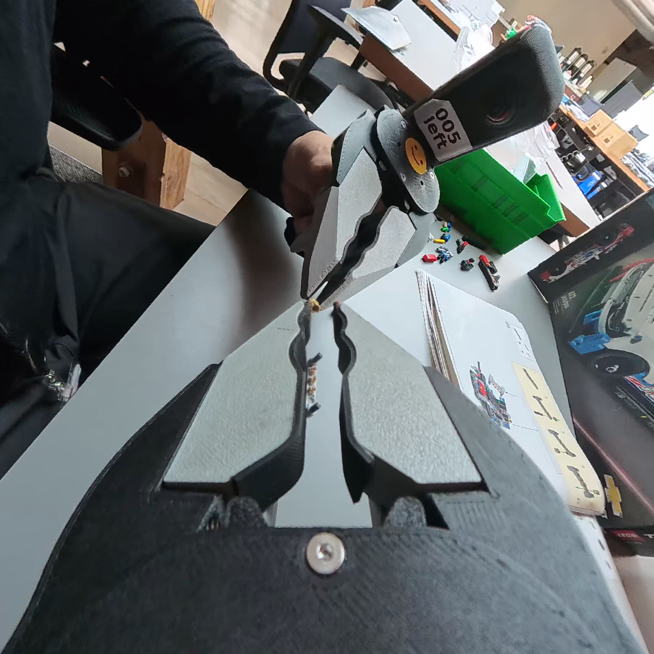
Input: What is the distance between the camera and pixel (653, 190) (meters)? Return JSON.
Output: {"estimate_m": 0.478}
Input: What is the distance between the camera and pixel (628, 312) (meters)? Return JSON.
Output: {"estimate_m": 0.444}
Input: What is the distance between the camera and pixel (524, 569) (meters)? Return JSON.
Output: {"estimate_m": 0.051}
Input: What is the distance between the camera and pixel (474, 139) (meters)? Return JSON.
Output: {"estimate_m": 0.211}
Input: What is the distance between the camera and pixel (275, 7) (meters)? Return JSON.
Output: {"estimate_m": 3.086}
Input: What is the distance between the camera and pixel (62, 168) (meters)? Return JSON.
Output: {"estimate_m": 1.040}
